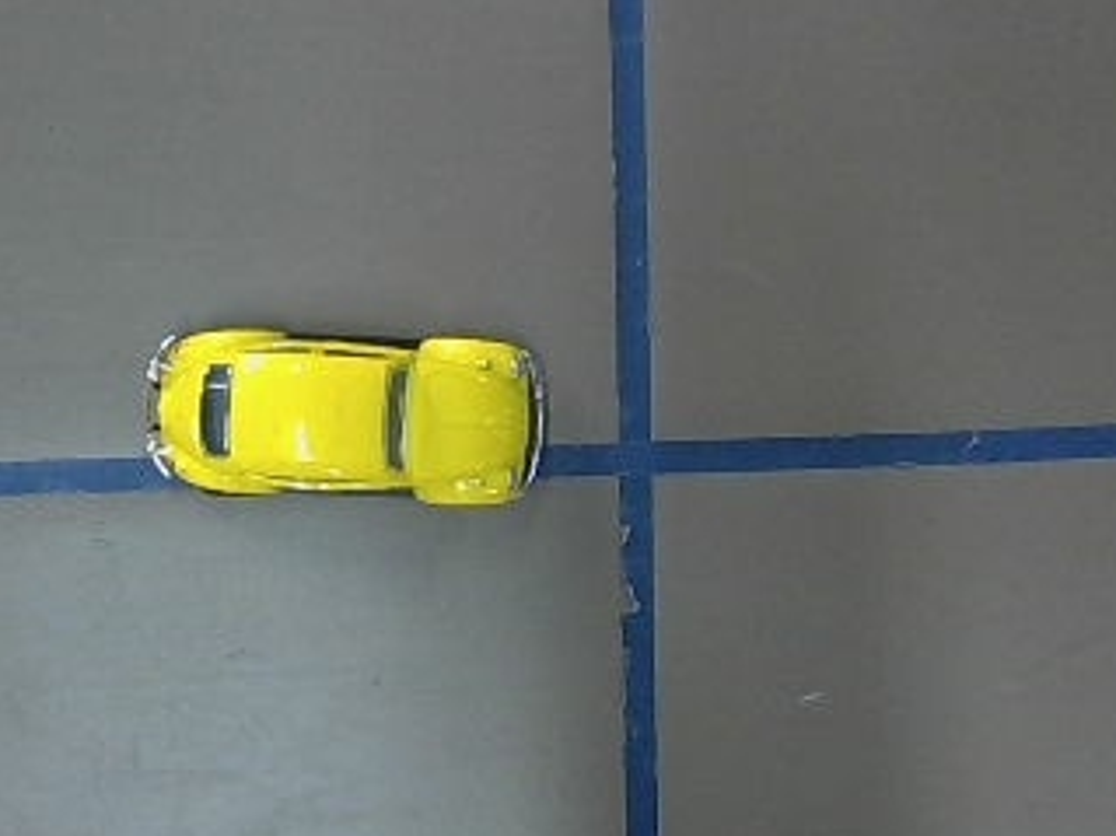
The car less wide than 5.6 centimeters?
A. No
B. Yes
B. Yes
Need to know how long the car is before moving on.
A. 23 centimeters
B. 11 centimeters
B. 11 centimeters
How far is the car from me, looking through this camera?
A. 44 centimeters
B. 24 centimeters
A. 44 centimeters
